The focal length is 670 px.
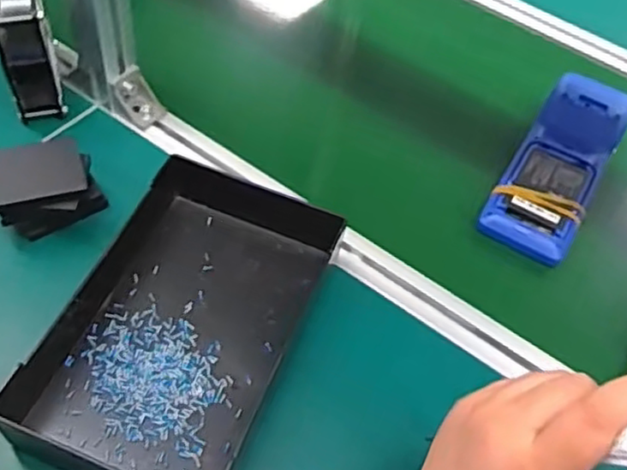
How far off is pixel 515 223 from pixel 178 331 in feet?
1.046

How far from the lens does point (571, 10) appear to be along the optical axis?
1.115 metres

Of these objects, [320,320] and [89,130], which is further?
[89,130]

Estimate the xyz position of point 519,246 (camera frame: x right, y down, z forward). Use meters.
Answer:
(0.185, 0.011, 0.617)

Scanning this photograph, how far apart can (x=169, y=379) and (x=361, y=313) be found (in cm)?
16.3

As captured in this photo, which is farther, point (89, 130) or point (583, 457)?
point (89, 130)

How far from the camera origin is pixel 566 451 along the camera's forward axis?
12.39 inches

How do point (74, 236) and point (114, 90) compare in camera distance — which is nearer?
point (74, 236)

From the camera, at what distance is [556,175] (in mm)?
663

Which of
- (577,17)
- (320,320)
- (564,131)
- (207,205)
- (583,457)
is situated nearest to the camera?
(583,457)

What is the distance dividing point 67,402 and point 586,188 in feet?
1.643

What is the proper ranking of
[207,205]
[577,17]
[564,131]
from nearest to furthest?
[207,205]
[564,131]
[577,17]

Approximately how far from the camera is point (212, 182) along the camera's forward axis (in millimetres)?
607

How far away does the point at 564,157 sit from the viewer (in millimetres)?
679

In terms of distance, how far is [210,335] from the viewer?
519 millimetres

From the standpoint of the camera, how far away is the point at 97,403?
0.473 metres

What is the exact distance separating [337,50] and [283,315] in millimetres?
629

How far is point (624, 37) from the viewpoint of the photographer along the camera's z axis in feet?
3.680

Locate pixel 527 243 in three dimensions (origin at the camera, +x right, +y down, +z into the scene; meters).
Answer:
(0.192, 0.008, 0.617)

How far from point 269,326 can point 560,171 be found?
0.331m

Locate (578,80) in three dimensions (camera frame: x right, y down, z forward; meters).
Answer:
(0.271, -0.157, 0.711)

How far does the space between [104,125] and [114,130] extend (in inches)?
0.47

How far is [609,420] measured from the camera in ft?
1.013
